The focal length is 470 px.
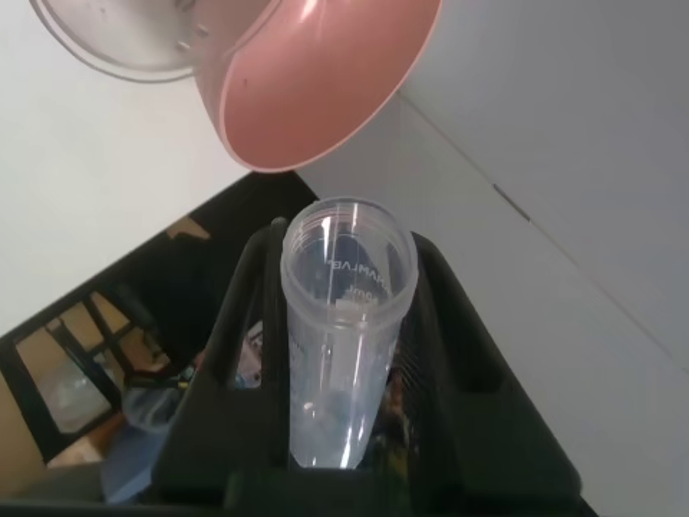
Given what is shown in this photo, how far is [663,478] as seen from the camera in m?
0.467

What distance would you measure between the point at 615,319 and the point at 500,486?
407mm

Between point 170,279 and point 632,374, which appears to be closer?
point 632,374

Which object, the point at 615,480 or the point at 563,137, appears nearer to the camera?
the point at 563,137

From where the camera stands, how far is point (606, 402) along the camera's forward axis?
1.547 ft

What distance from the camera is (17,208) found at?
0.869ft

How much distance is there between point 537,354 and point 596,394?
64 mm

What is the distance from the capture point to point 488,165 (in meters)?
0.433

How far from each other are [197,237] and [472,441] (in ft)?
2.985

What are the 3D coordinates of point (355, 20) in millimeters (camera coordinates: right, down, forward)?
(6, -153, 303)

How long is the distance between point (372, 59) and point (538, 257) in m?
0.245

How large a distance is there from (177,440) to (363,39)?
29.8cm

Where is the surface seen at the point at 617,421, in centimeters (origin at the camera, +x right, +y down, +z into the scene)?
(26.3, 15.7, 47.1)

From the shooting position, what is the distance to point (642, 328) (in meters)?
0.396

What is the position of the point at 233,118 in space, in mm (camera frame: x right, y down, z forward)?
(-66, -82, 271)

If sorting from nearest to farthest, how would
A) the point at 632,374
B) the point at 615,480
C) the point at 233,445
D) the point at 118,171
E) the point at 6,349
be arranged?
the point at 233,445, the point at 118,171, the point at 632,374, the point at 615,480, the point at 6,349

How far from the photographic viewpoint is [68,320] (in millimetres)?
844

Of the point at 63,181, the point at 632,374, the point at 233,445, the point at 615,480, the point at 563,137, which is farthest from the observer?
the point at 615,480

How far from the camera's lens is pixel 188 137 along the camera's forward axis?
0.325 m

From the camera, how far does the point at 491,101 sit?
382mm

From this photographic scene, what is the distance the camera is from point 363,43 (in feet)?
1.016

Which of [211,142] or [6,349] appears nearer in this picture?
[211,142]

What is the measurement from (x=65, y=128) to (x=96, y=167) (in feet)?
0.134
